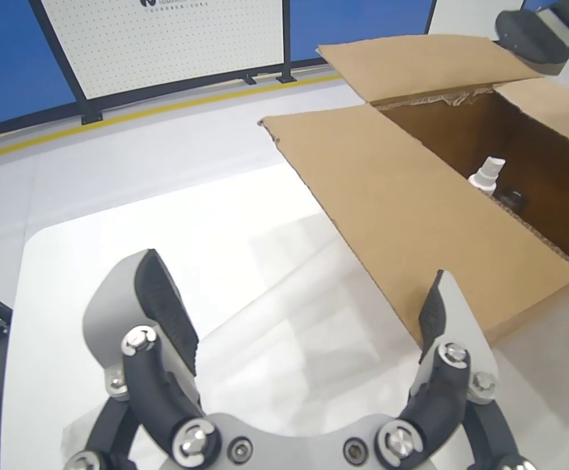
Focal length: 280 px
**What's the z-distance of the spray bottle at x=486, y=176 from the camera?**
I'd estimate 24.5 centimetres.

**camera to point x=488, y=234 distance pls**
Somewhere near 16.4 centimetres.

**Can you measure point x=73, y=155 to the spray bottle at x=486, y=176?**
It comes to 207.4 centimetres.

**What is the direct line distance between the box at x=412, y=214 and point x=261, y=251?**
Just about 22.3 centimetres.

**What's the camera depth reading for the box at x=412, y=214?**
Maybe 16.8 centimetres.

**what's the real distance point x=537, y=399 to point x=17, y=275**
My estimate is 159.0 centimetres.

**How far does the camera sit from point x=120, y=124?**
Roughly 191.2 centimetres.

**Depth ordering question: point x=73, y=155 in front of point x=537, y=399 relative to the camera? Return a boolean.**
False

